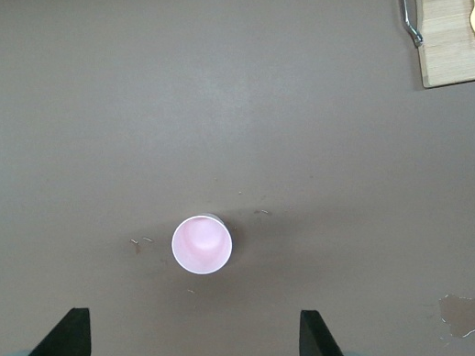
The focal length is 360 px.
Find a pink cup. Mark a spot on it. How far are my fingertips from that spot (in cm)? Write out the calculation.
Where the fingertips would meet: at (196, 318), depth: about 16.4 cm
Pink cup: at (201, 241), depth: about 52.8 cm
Forward = object depth - fingertip depth = 52.8 - 16.4 = 36.4 cm
Right of the fingertips: about -1.6 cm
Down from the fingertips: about 2.4 cm
Straight-line distance = sqrt(forward^2 + right^2 + down^2) = sqrt(36.4^2 + (-1.6)^2 + 2.4^2) = 36.5 cm
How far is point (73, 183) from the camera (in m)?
0.530
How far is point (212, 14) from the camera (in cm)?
50.4
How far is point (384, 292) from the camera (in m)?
0.537
